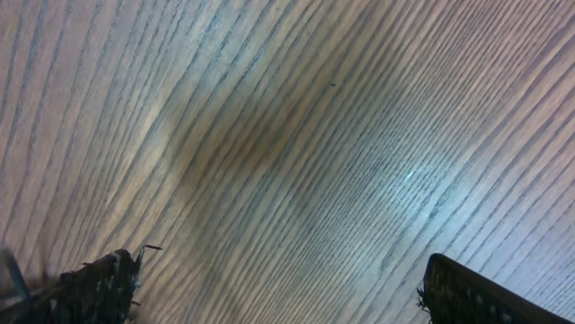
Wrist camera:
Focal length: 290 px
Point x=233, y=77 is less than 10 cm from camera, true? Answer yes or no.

no

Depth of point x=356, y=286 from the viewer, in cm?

19.1

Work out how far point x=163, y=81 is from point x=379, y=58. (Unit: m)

0.114

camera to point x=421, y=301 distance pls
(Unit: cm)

19.7

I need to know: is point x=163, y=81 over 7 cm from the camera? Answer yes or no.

yes

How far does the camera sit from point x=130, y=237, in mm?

177

